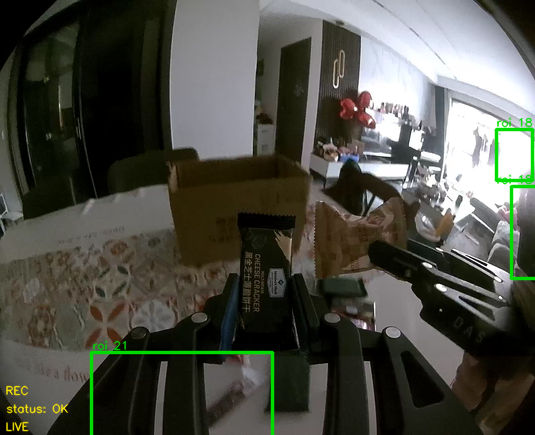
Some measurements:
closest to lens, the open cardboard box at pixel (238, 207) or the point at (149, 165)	the open cardboard box at pixel (238, 207)
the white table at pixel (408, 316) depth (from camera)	26.6 centimeters
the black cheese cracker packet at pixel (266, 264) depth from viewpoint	12.5 centimeters
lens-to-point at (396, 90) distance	232.5 centimeters
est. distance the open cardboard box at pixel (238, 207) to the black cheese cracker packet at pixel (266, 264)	19.7 centimeters
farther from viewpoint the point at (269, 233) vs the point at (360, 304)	the point at (360, 304)
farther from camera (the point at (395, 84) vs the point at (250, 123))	the point at (395, 84)
